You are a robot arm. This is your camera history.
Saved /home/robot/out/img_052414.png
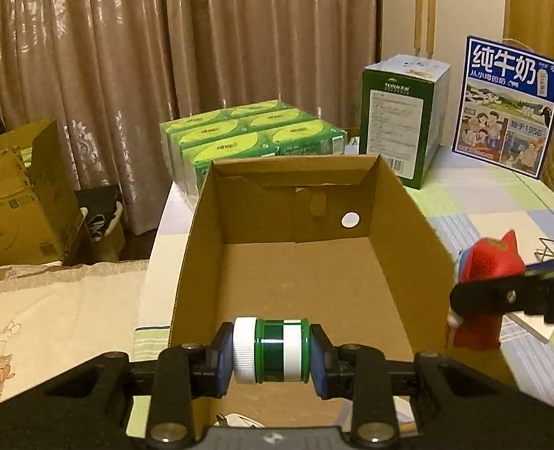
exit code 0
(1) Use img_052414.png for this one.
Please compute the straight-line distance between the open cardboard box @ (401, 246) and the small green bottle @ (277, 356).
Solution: approx. 27.6 centimeters
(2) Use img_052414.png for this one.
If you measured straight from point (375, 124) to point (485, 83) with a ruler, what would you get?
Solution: approx. 30.7 centimeters
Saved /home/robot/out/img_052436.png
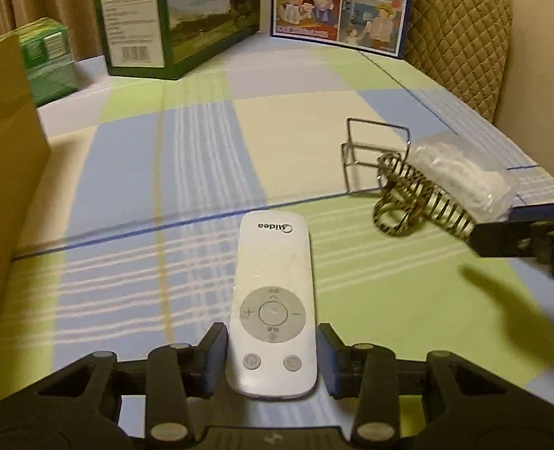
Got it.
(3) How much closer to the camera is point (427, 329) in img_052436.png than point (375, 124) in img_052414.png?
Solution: 41.3 centimeters
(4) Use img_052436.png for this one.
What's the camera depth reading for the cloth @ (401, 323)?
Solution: approx. 18.0 centimeters
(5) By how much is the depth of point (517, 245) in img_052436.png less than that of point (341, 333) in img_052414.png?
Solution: 21.9 centimeters
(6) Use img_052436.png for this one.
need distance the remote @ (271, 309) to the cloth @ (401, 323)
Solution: approx. 7.4 centimeters
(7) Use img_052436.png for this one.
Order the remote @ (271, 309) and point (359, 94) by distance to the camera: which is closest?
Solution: the remote @ (271, 309)
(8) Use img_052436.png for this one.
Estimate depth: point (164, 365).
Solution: approx. 8.7 centimeters
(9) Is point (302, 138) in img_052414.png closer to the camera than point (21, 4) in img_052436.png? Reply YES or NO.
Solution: YES
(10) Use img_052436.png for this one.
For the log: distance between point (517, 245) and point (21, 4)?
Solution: approx. 148.1 centimeters
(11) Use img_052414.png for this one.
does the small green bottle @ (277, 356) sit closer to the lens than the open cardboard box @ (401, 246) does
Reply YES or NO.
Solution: YES
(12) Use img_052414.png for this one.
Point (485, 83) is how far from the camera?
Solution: approx. 62.4 centimeters
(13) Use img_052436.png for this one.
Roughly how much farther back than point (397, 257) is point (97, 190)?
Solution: approx. 3.9 centimeters
